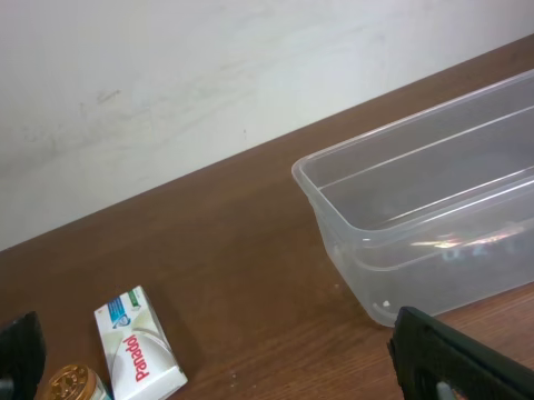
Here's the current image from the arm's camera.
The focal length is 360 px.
### alignment move for the white box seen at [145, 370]?
5.7 cm left / 16.3 cm down

### How far in front of the tool tip does the white box sit along the approach axis, ignoring sideways offset?
11.7 cm

